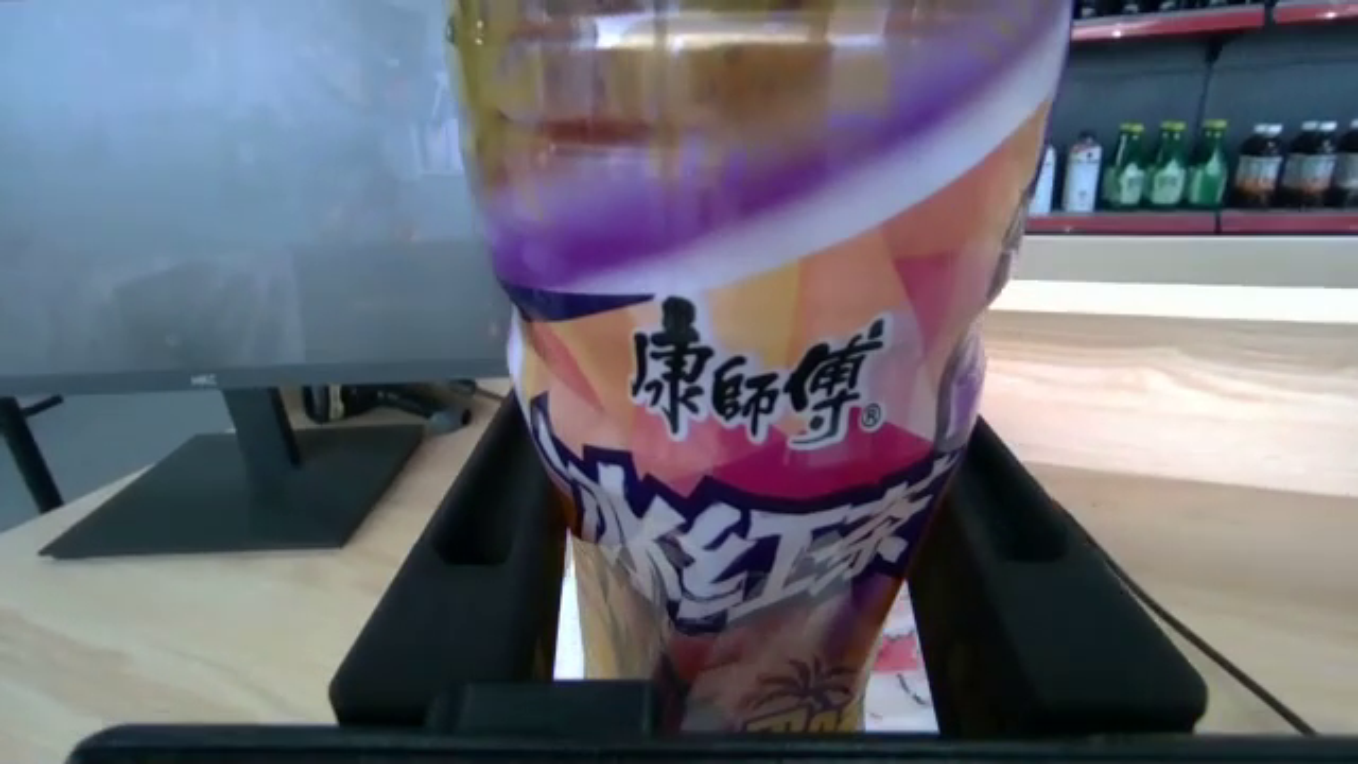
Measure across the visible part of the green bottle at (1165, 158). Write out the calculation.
Physical size ≈ 19.8 cm
Edges: (1165, 122), (1165, 209)
Apparent size = 209 - 122 = 87 px
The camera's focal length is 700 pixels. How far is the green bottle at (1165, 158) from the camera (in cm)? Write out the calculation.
Depth = focal length · physical size / apparent size = 700 · 19.8 / 87 = 159.3 cm
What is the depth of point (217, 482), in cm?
59.7
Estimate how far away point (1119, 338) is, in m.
0.503
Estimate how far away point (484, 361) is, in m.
0.528
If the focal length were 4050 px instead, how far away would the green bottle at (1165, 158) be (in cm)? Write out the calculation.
Depth = focal length · physical size / apparent size = 4050 · 19.8 / 87 = 921.7 cm
